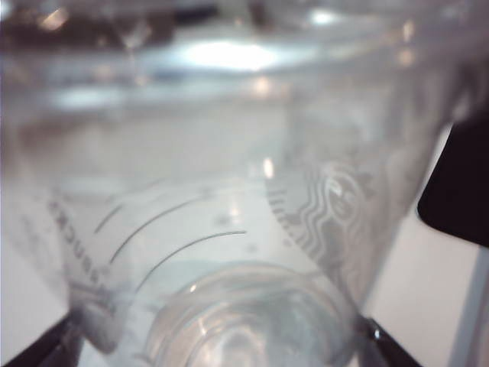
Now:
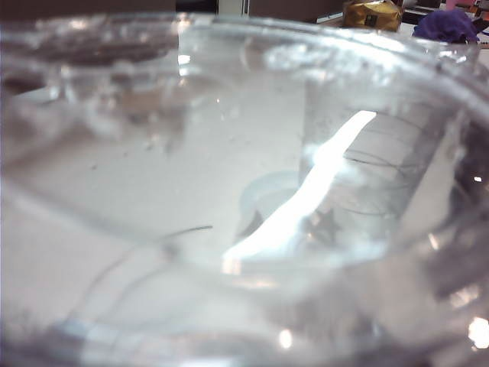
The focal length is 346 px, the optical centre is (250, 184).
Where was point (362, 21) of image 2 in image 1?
out of view
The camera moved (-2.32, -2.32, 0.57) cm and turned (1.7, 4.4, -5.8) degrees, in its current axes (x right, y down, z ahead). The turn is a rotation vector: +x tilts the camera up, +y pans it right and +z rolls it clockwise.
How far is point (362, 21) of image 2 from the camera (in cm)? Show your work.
In image 1: out of view, so can't triangulate
Depth ~ 87.6 cm
